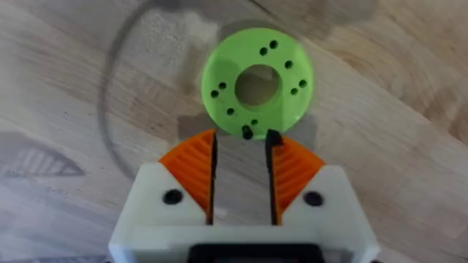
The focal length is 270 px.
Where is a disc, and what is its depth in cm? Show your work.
Location: (281, 109)
Edges: (201, 83), (313, 83)
Size in the image = 313 - 201 = 112 px
True size ≈ 8.6 cm
Depth = focal length * true size / size in the image = 270 * 8.6 / 112 = 20.7 cm
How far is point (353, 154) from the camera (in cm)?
25.6
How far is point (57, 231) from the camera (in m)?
0.263
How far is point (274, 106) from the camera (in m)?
0.211
